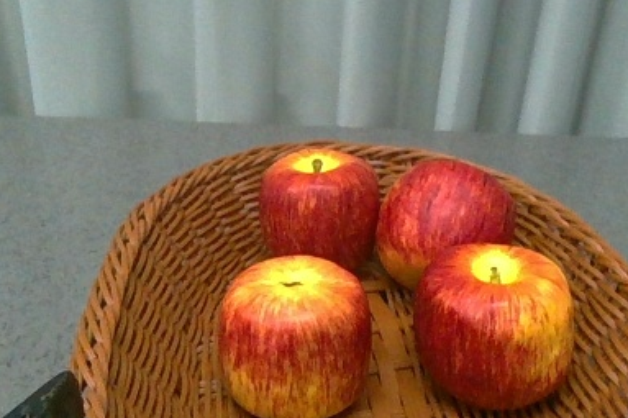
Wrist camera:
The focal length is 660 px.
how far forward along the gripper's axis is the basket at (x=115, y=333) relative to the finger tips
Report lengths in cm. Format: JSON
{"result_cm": 12.8}

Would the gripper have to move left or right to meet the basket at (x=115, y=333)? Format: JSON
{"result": "left"}

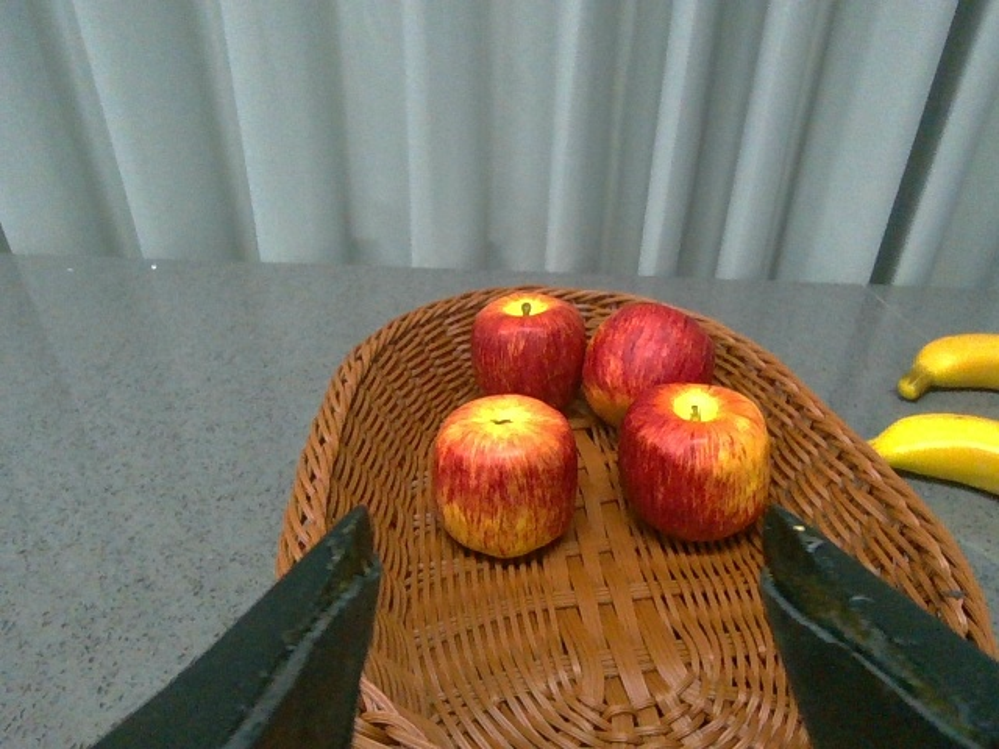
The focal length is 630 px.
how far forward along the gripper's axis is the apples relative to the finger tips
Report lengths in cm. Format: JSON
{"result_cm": 12.1}

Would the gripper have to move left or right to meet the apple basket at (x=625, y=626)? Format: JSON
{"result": "right"}

